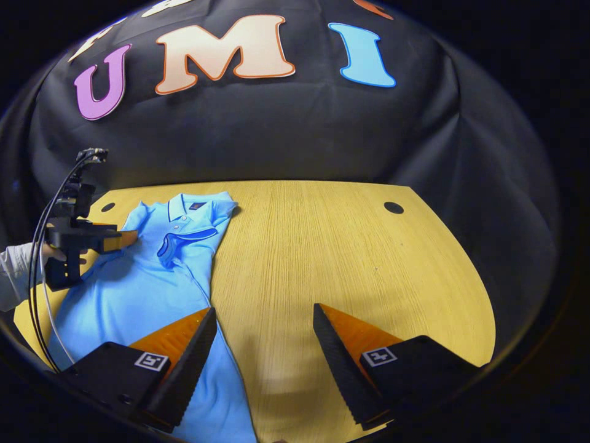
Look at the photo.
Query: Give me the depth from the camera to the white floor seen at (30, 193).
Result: There isn't a white floor in this view.
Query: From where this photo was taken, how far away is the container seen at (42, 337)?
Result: No container in view, so I can't say.
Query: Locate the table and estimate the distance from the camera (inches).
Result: (338, 258), 12.3 inches
